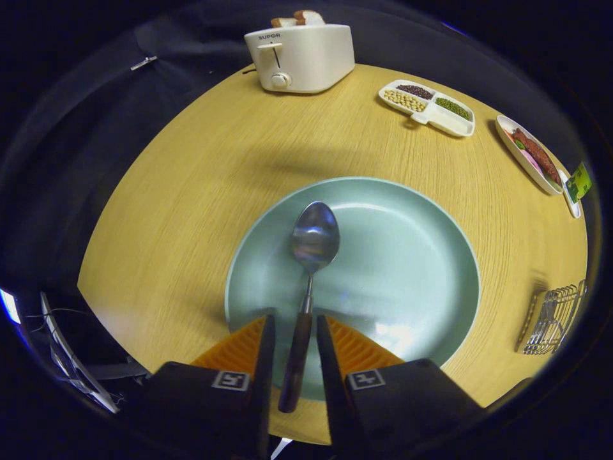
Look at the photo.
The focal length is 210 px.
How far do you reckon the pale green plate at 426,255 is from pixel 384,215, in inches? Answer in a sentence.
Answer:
In the real scene, the pale green plate at 426,255 and pixel 384,215 are separated by 2.2 in, point to point.
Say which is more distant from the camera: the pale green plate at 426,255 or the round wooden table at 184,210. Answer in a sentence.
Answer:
Depth comparison of the pale green plate at 426,255 and the round wooden table at 184,210: the farther is the round wooden table.
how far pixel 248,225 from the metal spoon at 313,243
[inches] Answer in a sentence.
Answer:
The 3D distance between pixel 248,225 and the metal spoon at 313,243 comes to 2.9 in.
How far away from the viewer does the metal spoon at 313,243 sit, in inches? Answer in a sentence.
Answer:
Measured from the camera, the metal spoon at 313,243 is 6.5 in away.
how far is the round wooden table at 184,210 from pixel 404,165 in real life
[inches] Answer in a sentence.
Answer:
The direct distance between pixel 404,165 and the round wooden table at 184,210 works out to 10.2 in.
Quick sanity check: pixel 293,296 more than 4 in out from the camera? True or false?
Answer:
True
